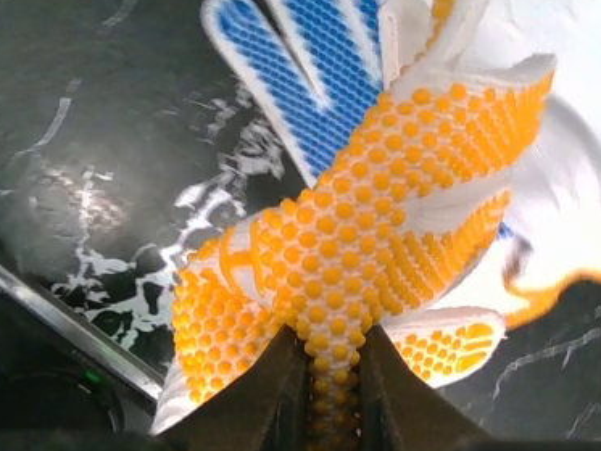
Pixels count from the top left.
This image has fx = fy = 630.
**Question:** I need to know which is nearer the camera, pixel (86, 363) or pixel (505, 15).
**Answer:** The nearer one is pixel (505, 15).

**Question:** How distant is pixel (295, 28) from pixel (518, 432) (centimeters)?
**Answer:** Best guess: 24.2cm.

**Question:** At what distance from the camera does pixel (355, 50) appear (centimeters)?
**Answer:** The depth is 27.6cm.

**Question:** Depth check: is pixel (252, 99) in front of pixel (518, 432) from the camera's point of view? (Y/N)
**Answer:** Y

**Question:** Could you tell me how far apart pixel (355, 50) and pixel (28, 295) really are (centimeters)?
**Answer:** Around 19.4cm.

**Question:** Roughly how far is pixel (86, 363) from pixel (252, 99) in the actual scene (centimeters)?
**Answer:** It's about 15.2cm.

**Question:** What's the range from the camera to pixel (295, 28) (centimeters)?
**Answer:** It's 27.5cm away.

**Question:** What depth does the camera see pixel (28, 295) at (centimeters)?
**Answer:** Roughly 31.3cm from the viewpoint.

